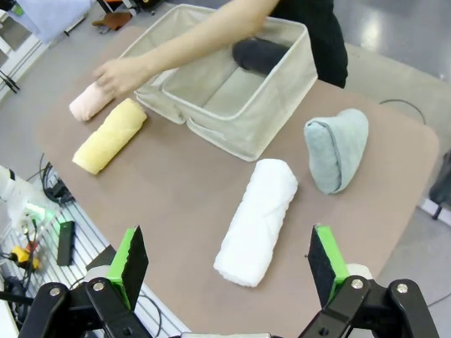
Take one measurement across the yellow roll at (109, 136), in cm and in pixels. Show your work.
True size ≈ 8.1 cm
Endpoints: (98, 127), (122, 147)
Apparent size = √((122 − 98)² + (147 − 127)²) = 31 px
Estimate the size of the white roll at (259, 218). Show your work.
True size ≈ 21.9 cm
Endpoints: (234, 281), (283, 161)
Apparent size = √((283 − 234)² + (281 − 161)²) = 130 px
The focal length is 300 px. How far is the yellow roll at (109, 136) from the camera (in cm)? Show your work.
Distance = focal length × true size / apparent size = 300 × 8.1 / 31 = 78.4 cm
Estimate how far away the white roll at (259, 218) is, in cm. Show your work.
Distance = focal length × true size / apparent size = 300 × 21.9 / 130 = 50.5 cm
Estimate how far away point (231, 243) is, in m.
0.480
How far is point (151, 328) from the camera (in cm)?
65.7
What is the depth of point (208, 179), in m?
0.646
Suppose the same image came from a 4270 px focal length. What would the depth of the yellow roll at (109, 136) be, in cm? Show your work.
Distance = focal length × true size / apparent size = 4270 × 8.1 / 31 = 1115.7 cm
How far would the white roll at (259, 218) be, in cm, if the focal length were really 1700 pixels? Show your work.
Distance = focal length × true size / apparent size = 1700 × 21.9 / 130 = 286.4 cm
